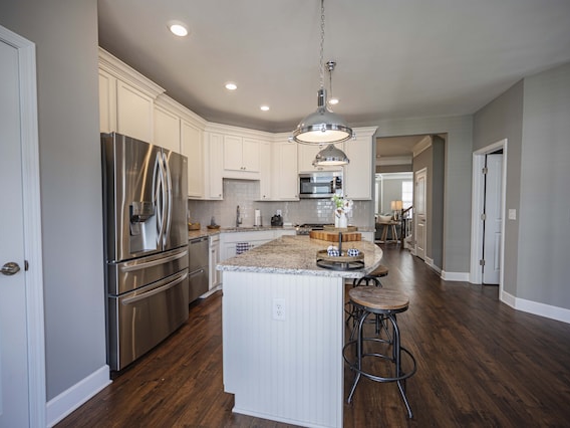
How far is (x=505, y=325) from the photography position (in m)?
2.90

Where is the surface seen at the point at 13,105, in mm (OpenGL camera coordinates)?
(-1412, 561, -1394)

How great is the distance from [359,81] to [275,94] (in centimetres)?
111

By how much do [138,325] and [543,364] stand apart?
3286 millimetres

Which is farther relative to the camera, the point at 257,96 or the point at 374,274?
the point at 257,96

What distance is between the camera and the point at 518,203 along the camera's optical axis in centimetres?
332

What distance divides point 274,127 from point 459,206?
11.5 feet

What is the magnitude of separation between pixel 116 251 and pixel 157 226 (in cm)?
40

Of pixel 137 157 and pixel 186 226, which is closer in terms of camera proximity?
pixel 137 157

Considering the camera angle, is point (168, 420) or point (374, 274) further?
point (374, 274)

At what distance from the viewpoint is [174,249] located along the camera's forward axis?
2.58 metres

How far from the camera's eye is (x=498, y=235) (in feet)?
13.8

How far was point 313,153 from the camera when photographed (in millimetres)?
4738

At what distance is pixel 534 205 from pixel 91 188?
4491mm

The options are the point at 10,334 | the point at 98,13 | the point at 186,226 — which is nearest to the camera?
the point at 10,334

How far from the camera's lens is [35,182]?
148cm

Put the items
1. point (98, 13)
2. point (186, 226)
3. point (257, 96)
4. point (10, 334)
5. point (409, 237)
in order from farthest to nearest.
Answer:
point (409, 237)
point (257, 96)
point (186, 226)
point (98, 13)
point (10, 334)

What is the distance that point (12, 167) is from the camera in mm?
1395

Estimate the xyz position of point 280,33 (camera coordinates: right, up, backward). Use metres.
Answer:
(-0.04, 1.56, -2.33)

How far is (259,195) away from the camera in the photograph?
483cm

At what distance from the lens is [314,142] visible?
2.36 m

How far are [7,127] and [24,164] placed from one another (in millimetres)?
192

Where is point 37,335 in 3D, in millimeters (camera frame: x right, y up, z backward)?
(-1382, -676, -1496)
